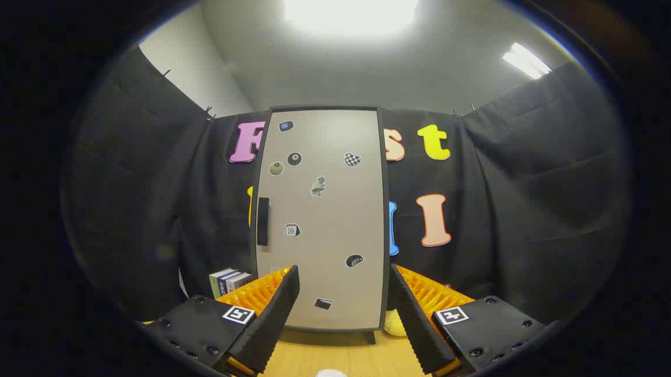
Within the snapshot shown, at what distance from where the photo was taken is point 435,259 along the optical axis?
34.78 inches

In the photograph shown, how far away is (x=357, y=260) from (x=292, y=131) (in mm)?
460

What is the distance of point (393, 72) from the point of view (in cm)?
160.8

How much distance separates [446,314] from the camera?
2.37 inches

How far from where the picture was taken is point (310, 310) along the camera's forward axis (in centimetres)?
43.4

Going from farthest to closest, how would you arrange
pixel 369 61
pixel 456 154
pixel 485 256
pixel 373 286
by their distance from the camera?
1. pixel 369 61
2. pixel 456 154
3. pixel 485 256
4. pixel 373 286

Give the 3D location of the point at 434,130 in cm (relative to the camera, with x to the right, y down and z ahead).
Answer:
(59.7, -41.4, 100.1)

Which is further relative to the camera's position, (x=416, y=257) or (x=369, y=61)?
(x=369, y=61)

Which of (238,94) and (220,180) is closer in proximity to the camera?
(220,180)

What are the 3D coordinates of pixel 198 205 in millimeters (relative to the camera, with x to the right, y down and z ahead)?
(-884, 118, 983)

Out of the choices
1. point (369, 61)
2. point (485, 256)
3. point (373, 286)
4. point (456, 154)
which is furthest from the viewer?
point (369, 61)

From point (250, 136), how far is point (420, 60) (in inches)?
71.53

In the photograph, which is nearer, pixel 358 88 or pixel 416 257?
pixel 416 257

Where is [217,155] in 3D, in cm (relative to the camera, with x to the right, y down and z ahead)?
(-80.8, -26.0, 109.3)

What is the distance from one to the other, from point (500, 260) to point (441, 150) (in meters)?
0.788

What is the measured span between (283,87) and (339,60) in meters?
0.783

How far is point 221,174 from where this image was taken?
1059 millimetres

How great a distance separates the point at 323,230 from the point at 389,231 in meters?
0.171

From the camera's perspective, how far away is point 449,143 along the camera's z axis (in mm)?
975

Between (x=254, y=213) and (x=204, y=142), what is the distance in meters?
1.081

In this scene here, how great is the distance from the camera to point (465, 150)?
90.1cm

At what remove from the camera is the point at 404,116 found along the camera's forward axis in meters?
1.058

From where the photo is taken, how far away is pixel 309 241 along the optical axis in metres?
0.471
